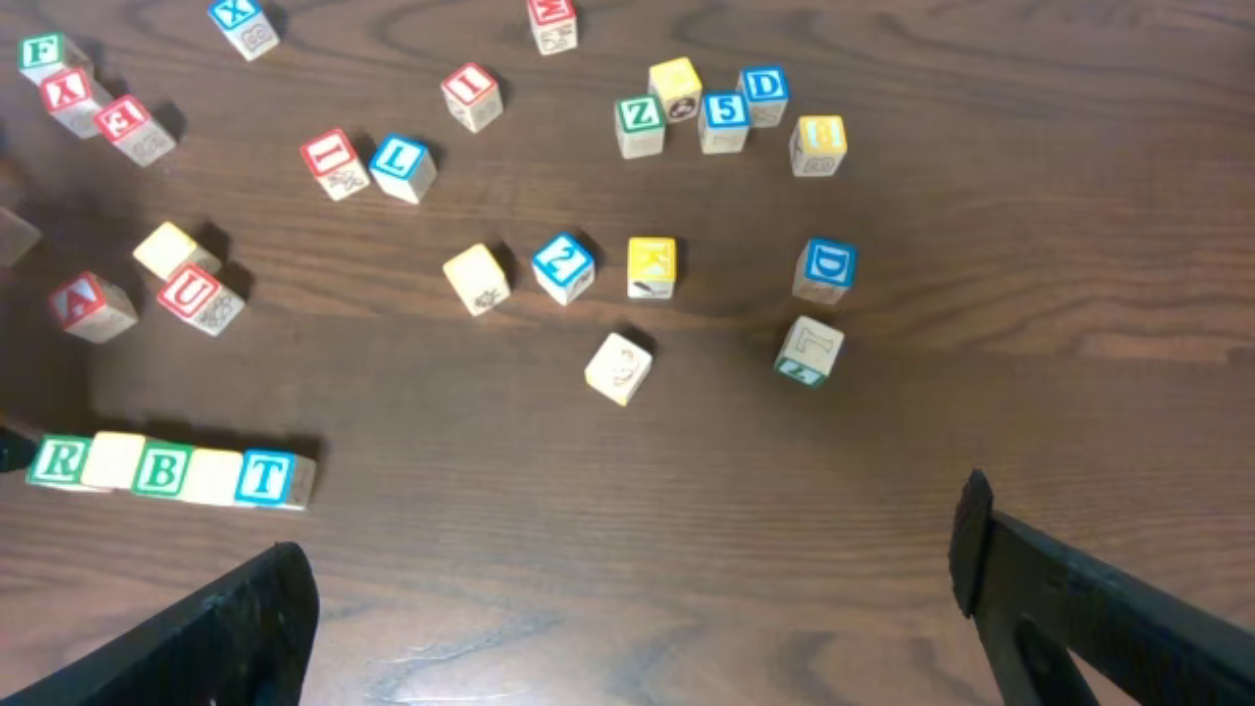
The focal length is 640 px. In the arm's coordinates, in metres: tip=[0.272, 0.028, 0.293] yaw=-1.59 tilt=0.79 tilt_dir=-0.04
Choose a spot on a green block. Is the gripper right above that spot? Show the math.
Green block: at (167, 457)
Where the gripper would land: (614, 587)
Offset right in the image: about -0.261 m
Offset up in the image: about 0.067 m
Image right, in the arm's axes = (cos(yaw), sin(yaw)) = (cos(-1.59), sin(-1.59)) = (-0.019, -1.000)
Image up, in the arm's axes = (-sin(yaw), cos(yaw)) = (1.000, -0.019)
Move = offset right * image right + offset up * image up = -0.261 * (-0.019, -1.000) + 0.067 * (1.000, -0.019) = (0.072, 0.260) m
Target = tip + move = (0.272, 0.028) + (0.072, 0.260) = (0.344, 0.288) m
Length of the move = sqrt(0.072^2 + 0.260^2) = 0.270 m
Lined up (within 0.02 m)? 0.270 >= 0.02, so no
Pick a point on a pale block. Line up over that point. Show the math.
Pale block: at (473, 271)
Where the gripper would land: (614, 587)
Offset right in the image: about -0.093 m
Offset up in the image: about 0.187 m
Image right, in the arm's axes = (cos(yaw), sin(yaw)) = (cos(-1.59), sin(-1.59)) = (-0.019, -1.000)
Image up, in the arm's axes = (-sin(yaw), cos(yaw)) = (1.000, -0.019)
Move = offset right * image right + offset up * image up = -0.093 * (-0.019, -1.000) + 0.187 * (1.000, -0.019) = (0.189, 0.089) m
Target = tip + move = (0.272, 0.028) + (0.189, 0.089) = (0.461, 0.117) m
Length of the move = sqrt(0.189^2 + 0.089^2) = 0.209 m
Already lined up (within 0.02 m)? 0.209 >= 0.02, so no
